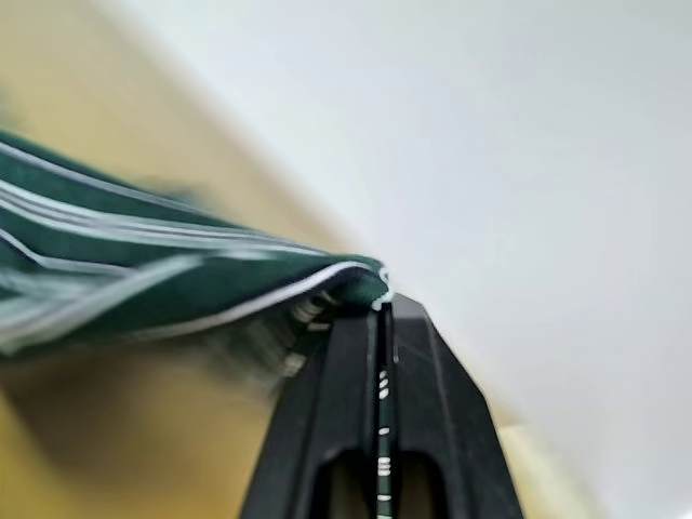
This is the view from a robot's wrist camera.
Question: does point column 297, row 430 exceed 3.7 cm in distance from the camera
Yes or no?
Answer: Yes

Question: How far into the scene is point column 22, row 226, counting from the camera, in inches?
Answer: About 5.4 in

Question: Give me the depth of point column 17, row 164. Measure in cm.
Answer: About 15.2 cm

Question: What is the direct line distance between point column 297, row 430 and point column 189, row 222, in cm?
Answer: About 10.3 cm

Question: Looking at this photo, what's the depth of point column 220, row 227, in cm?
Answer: About 12.5 cm

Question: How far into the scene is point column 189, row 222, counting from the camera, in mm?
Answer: About 132 mm

